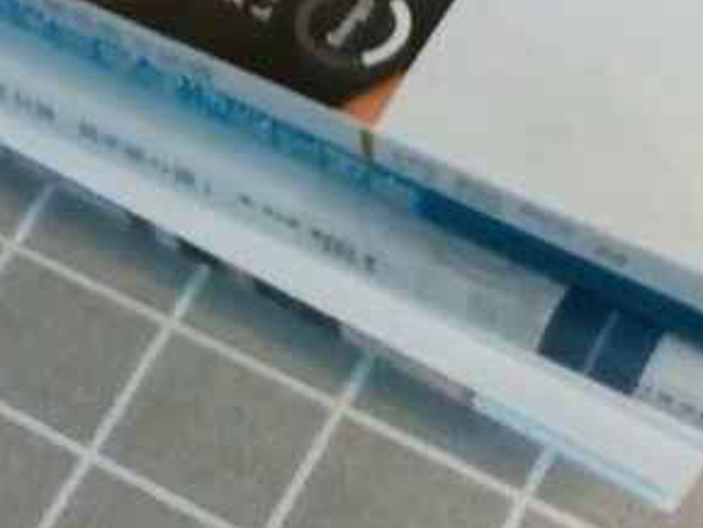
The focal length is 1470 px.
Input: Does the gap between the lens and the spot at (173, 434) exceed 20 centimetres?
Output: Yes.
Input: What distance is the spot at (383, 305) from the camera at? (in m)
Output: About 0.324 metres.
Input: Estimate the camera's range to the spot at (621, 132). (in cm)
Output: It's roughly 26.8 centimetres from the lens.
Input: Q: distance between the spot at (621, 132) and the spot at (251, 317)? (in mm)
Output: My estimate is 133 millimetres.
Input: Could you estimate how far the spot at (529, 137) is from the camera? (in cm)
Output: Estimated at 26.8 centimetres.
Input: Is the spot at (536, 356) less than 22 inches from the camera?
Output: Yes.
